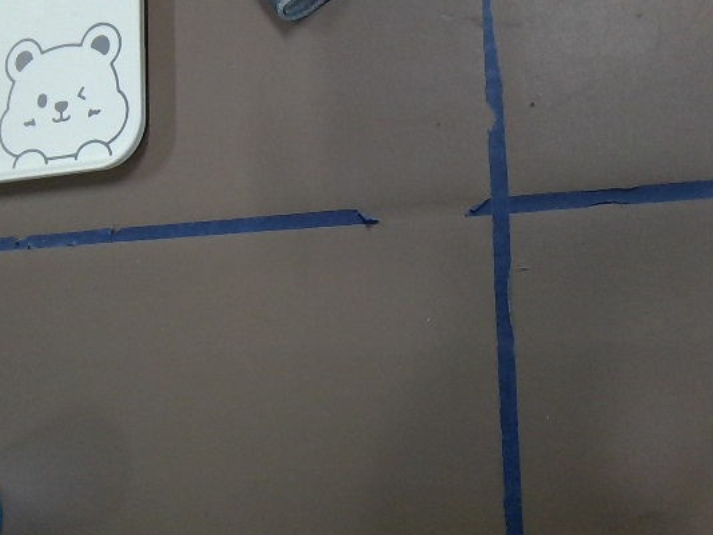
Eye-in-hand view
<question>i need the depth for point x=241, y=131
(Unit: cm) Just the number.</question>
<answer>40.7</answer>
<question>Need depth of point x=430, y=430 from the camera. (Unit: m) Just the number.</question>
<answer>0.360</answer>
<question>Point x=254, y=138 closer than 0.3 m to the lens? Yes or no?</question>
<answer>no</answer>
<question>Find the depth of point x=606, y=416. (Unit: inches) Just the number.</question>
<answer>13.2</answer>
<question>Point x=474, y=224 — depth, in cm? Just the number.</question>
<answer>36.1</answer>
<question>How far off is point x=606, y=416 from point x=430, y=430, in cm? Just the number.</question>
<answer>9.7</answer>
